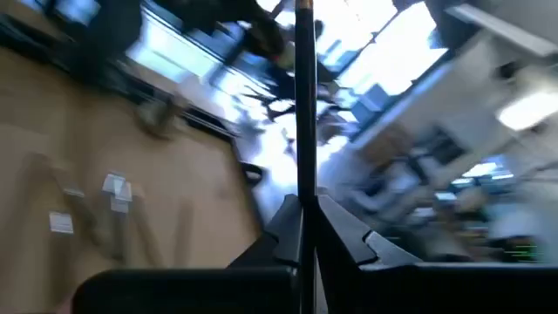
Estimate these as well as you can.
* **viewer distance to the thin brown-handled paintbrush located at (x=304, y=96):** 10 centimeters
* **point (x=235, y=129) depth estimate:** 85 centimeters
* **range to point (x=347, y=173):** 404 centimeters
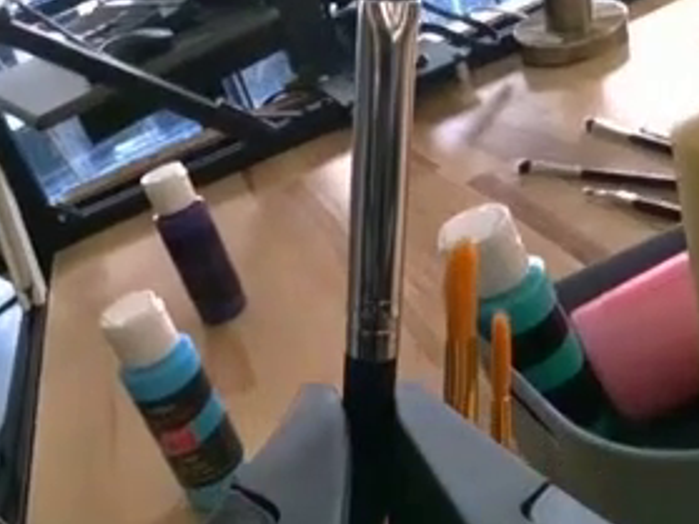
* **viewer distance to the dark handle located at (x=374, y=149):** 9 centimeters
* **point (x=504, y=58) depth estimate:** 78 centimeters
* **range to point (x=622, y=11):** 73 centimeters
